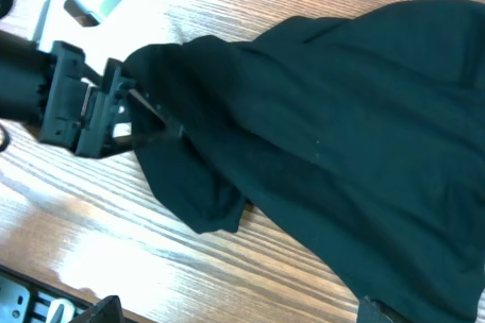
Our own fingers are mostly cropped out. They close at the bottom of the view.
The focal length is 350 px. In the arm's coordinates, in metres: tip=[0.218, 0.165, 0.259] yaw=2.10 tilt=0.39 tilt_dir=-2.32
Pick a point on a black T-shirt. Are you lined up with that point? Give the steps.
Black T-shirt: at (368, 124)
Spot straight below the gripper: (277, 211)
Error right in the picture ≈ 0.080 m
Error up in the picture ≈ 0.079 m
Picture right, in the arm's axes = (cos(yaw), sin(yaw)) = (cos(2.10), sin(2.10)) = (-0.505, 0.863)
Picture up, in the arm's axes = (-sin(yaw), cos(yaw)) = (-0.863, -0.505)
Move = error right * picture right + error up * picture up = 0.080 * (-0.505, 0.863) + 0.079 * (-0.863, -0.505) = (-0.109, 0.029) m
New position = tip + move = (0.218, 0.165) + (-0.109, 0.029) = (0.109, 0.194) m
Length of the move = sqrt((-0.109)^2 + 0.029^2) = 0.113 m
Lined up (within 0.02 m)? 0.113 >= 0.02, so no
